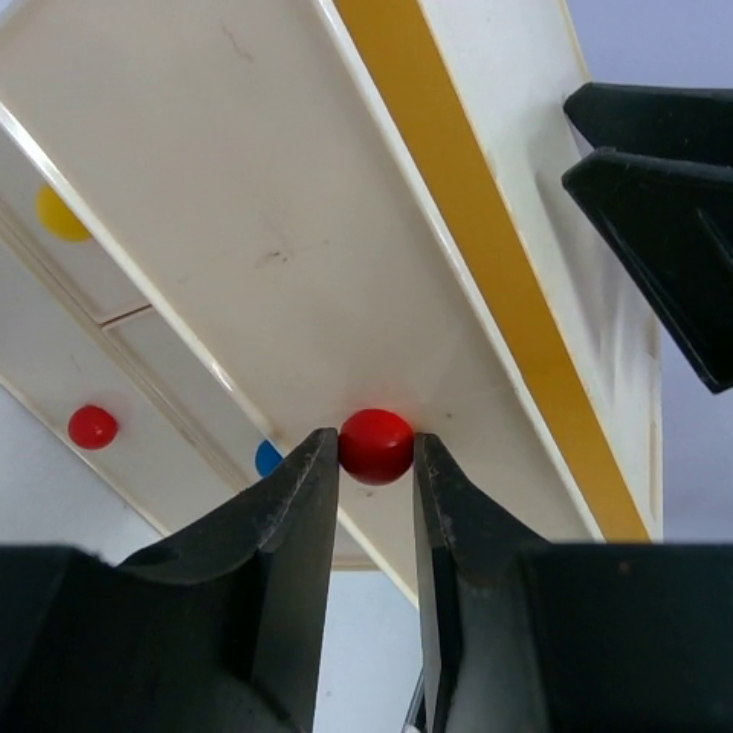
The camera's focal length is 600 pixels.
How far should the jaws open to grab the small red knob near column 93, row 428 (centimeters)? 1.9 centimetres
